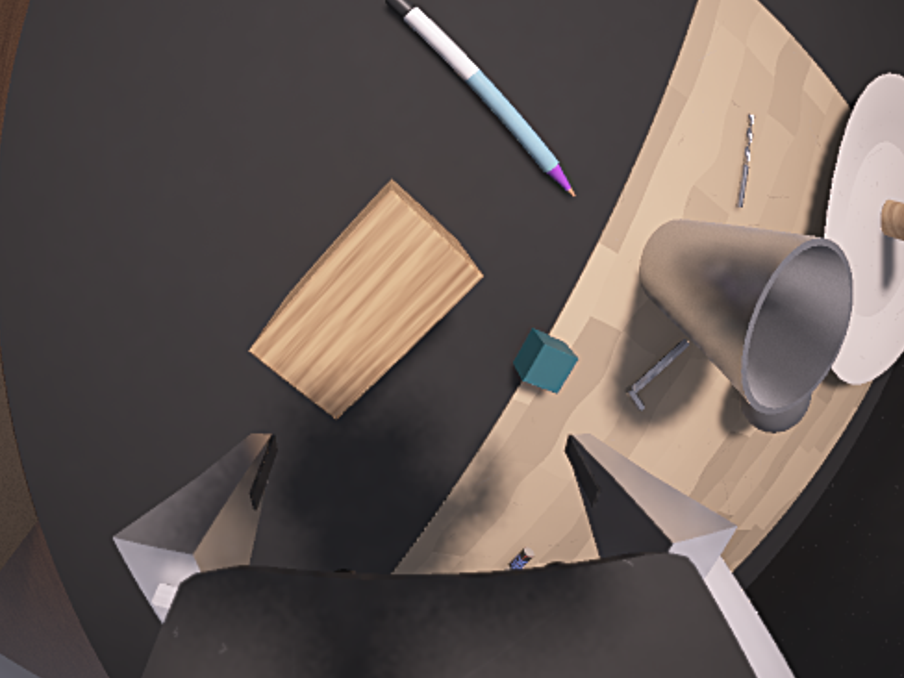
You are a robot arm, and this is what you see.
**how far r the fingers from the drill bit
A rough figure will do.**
246 mm

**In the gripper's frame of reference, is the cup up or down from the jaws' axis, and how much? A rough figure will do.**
up: 42 mm

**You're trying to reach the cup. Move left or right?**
right

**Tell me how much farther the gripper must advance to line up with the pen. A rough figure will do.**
103 mm

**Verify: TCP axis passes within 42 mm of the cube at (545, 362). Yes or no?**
no

